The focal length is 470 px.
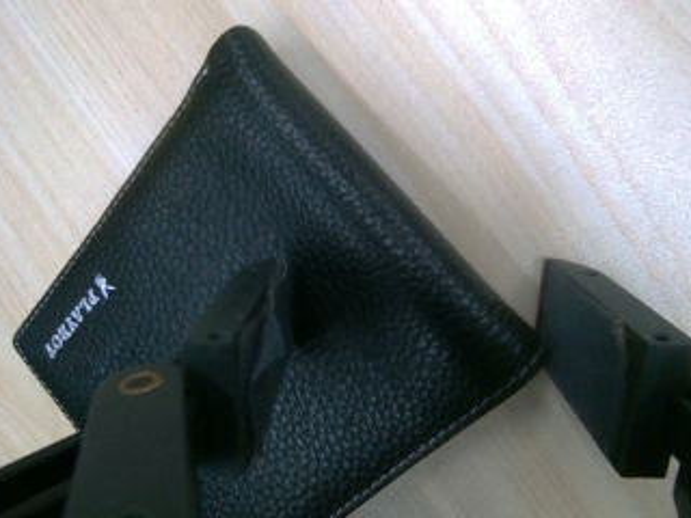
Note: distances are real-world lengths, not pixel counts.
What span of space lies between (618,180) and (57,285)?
15.9 cm

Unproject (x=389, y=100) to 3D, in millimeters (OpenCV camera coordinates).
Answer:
(12, -41, 122)

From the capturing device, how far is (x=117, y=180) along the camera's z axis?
149 millimetres

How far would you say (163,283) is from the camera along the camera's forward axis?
13.3cm

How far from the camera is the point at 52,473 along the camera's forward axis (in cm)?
6.9

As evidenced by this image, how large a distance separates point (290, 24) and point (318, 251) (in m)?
0.06

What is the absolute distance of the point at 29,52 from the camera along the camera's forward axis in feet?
0.49

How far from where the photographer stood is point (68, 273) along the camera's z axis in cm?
14.4

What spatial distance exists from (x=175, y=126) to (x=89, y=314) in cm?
6.2

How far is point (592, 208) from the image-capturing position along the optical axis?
0.11 m

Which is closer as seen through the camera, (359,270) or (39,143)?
(359,270)

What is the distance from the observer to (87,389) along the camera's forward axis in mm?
140

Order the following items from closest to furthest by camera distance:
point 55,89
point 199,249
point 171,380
point 171,380 < point 199,249 < point 55,89

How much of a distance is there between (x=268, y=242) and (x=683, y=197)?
10.1 centimetres

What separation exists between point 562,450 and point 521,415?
1.4 cm

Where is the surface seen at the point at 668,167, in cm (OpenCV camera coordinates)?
(7.6, -2.2, 10.6)

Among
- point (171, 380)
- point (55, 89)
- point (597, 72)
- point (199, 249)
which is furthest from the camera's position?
point (55, 89)

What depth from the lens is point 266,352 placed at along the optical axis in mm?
81

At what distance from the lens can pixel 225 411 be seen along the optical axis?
7.1cm

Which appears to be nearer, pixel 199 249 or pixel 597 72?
pixel 597 72

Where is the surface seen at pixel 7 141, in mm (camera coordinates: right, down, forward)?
(-110, -38, 158)

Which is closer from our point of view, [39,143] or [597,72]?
[597,72]

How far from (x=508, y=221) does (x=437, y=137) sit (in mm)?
28
